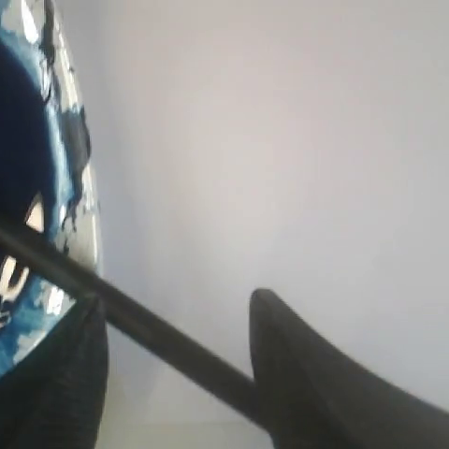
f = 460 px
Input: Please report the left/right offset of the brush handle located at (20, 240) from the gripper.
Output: Left 5.9 cm.
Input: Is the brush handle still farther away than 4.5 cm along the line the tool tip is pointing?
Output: Yes.
